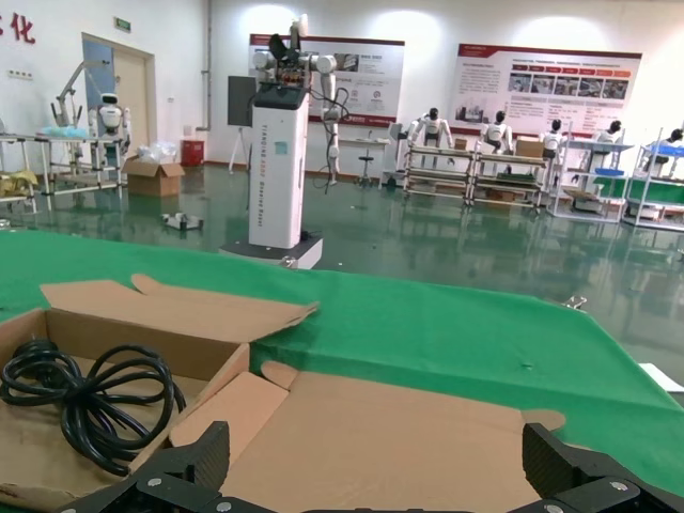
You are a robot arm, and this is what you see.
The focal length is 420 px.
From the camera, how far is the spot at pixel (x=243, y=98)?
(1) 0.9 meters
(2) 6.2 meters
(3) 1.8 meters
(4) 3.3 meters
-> 2
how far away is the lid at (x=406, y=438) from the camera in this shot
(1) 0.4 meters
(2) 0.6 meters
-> 1
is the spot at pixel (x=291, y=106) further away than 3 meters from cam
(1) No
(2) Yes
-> 1
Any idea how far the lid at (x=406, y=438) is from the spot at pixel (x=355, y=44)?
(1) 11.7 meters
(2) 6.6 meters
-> 2
